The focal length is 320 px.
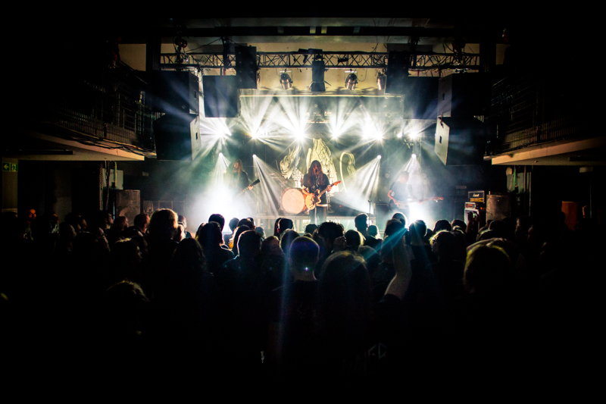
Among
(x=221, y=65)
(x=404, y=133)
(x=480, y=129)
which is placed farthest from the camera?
(x=404, y=133)

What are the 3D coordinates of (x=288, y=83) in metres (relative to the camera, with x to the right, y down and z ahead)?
(-0.37, -3.14, 8.59)

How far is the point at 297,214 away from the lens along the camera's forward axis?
10.6m

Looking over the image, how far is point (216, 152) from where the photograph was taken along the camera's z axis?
11961 mm

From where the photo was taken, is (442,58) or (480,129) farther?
(442,58)

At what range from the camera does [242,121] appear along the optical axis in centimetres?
1202

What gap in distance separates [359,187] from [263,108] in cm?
479

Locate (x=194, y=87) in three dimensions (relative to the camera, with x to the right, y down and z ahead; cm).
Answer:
(-208, -219, 618)

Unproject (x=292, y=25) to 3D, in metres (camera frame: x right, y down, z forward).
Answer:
(-0.23, -3.90, 7.14)

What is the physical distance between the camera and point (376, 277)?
8.42 ft

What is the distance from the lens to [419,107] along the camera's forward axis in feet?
20.9

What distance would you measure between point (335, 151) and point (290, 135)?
192cm

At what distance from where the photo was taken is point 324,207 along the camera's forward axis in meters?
9.99

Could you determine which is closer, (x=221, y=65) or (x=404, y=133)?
(x=221, y=65)

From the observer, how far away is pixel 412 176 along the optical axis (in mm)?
12023

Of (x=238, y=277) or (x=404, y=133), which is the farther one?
(x=404, y=133)

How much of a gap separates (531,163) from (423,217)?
443cm

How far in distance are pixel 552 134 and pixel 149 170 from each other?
10149 millimetres

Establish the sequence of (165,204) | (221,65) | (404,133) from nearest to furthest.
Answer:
(221,65), (165,204), (404,133)

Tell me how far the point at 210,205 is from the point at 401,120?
720 centimetres

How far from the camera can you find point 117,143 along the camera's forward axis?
5.64m

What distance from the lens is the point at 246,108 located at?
1162 cm

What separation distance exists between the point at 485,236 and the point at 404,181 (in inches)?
305
